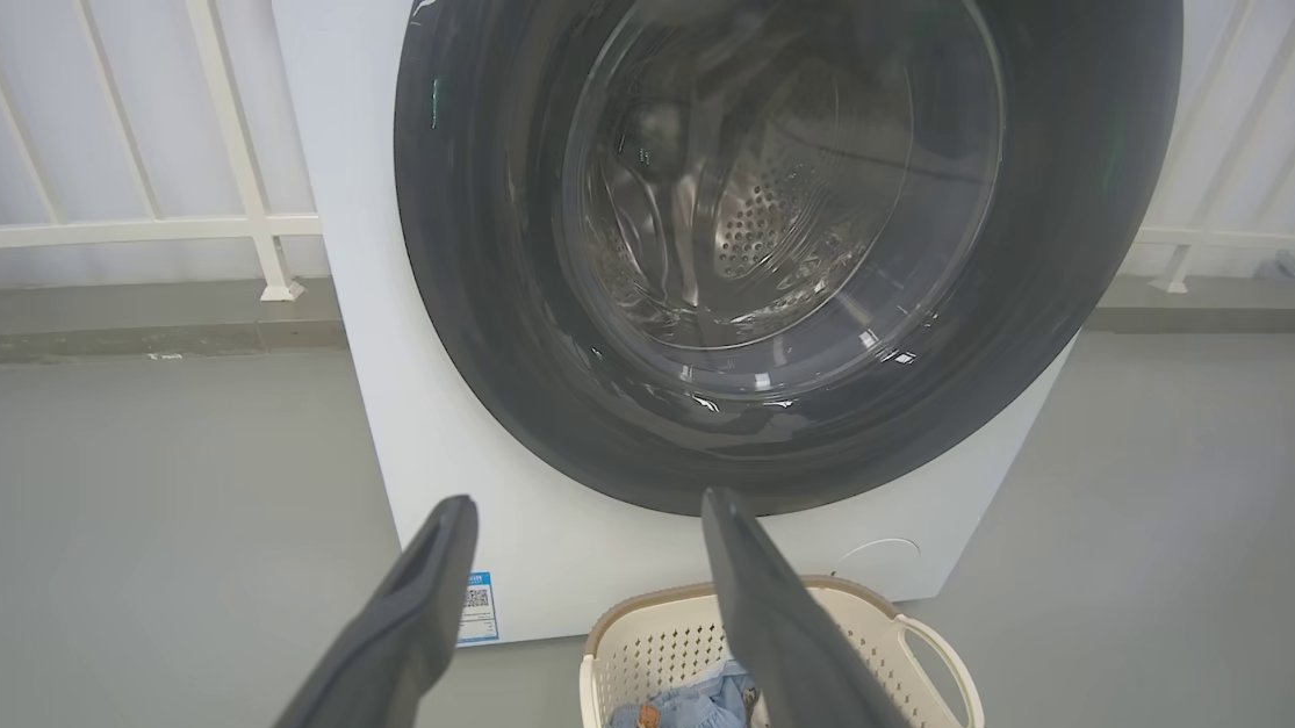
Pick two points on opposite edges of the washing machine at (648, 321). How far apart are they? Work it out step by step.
Physical size ≈ 51.5 cm
Edge pixels: (345, 321), (1083, 321)
Size in the image = 1083 - 345 = 738 px
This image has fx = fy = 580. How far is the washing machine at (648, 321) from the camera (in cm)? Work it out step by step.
Depth = focal length · physical size / size in the image = 580 · 51.5 / 738 = 40.5 cm
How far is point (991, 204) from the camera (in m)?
0.381
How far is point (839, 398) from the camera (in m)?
0.449
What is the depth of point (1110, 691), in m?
0.576
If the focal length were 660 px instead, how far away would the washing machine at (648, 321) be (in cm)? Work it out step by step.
Depth = focal length · physical size / size in the image = 660 · 51.5 / 738 = 46.1 cm
